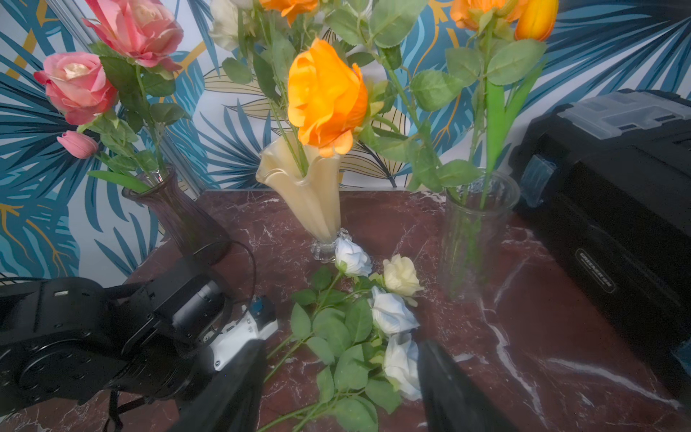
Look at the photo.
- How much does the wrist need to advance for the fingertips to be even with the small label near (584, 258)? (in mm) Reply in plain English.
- The axial distance from the jaws to the small label near (584, 258) is 223 mm.
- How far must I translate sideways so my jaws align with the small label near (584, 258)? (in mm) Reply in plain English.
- Lining my fingers up with the small label near (584, 258) takes a sideways move of 349 mm to the right.
